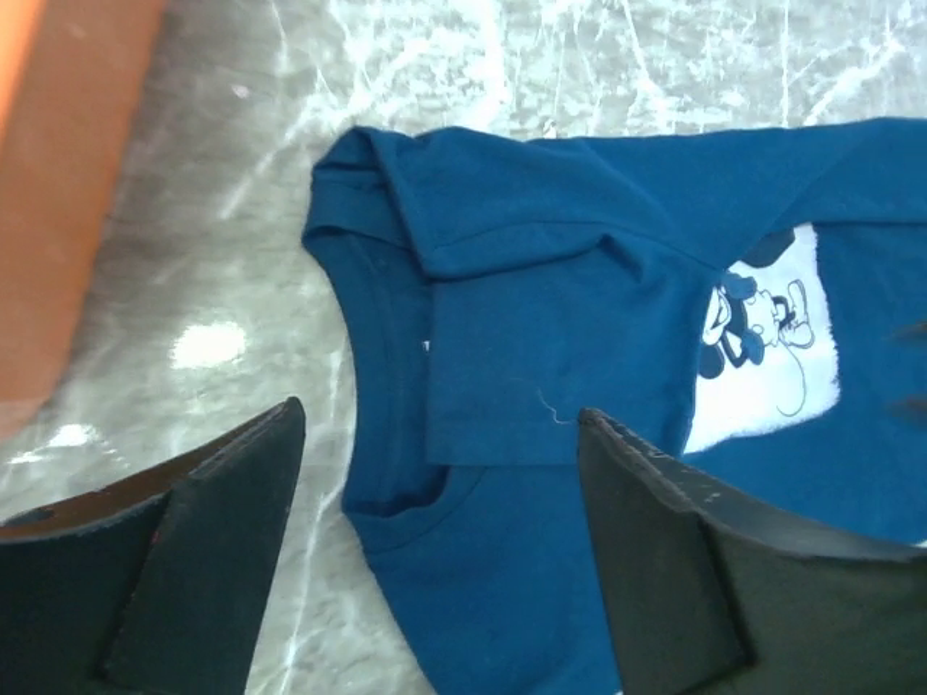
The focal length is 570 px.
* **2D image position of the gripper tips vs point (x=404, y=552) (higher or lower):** higher
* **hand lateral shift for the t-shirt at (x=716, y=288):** 0.173 m to the right
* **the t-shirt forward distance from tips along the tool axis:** 0.192 m
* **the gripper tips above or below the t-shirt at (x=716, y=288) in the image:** below
